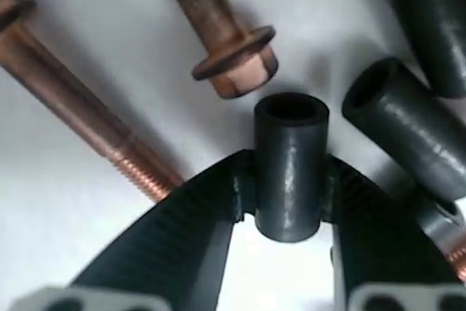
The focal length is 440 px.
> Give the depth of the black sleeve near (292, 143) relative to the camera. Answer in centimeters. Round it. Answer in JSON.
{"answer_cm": 10}
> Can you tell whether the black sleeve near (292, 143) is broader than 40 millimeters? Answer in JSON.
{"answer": false}
